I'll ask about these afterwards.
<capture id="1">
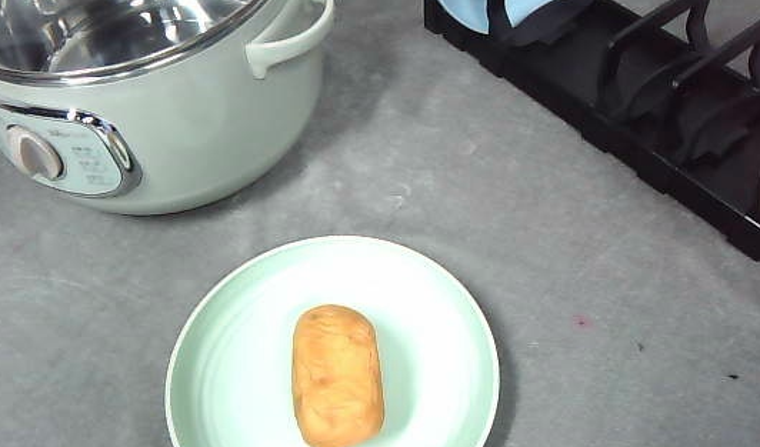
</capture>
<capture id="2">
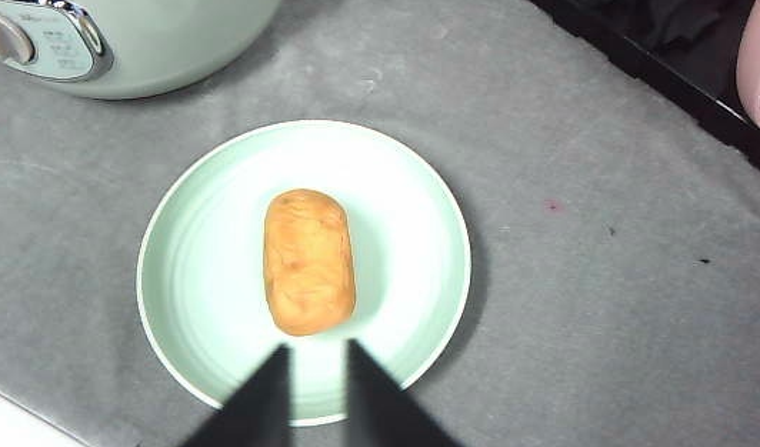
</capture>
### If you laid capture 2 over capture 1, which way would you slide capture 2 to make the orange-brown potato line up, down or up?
Down

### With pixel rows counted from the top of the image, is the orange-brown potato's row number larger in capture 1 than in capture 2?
Yes

